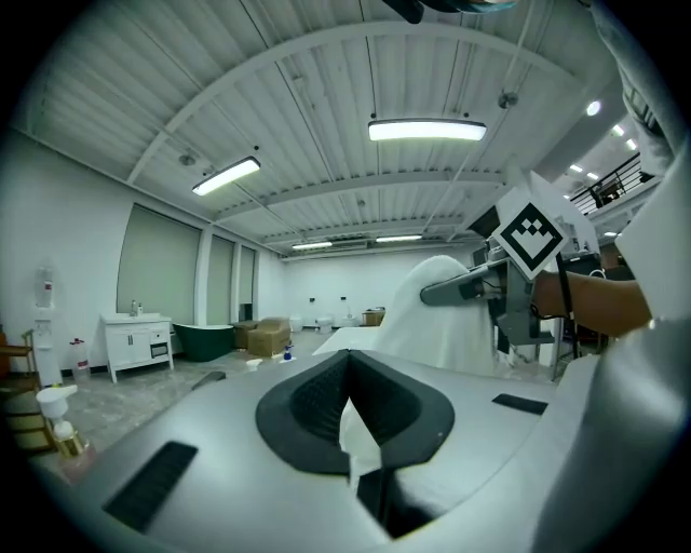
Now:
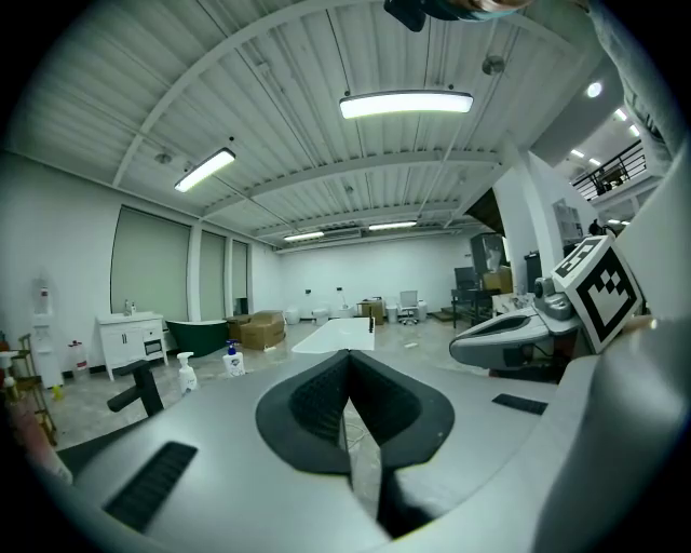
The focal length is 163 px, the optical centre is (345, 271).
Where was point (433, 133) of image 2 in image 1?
[445, 155]
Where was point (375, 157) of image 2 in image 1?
[389, 174]
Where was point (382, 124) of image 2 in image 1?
[400, 145]
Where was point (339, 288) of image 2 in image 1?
[343, 298]
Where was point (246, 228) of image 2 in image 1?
[255, 235]
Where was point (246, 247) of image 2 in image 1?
[254, 254]
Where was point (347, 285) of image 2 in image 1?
[350, 295]
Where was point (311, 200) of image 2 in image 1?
[323, 211]
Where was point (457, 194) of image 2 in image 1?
[461, 211]
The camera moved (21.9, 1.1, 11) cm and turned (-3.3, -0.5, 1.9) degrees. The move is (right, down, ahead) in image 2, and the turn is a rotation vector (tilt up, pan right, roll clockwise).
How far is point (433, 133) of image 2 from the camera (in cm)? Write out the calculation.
Match in image 1: (445, 155)
Lens distortion: too large to triangulate
Depth ≈ 155.9 cm
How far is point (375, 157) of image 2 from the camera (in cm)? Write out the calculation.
Match in image 1: (389, 174)
Lens distortion: too large to triangulate
Depth ≈ 203.8 cm
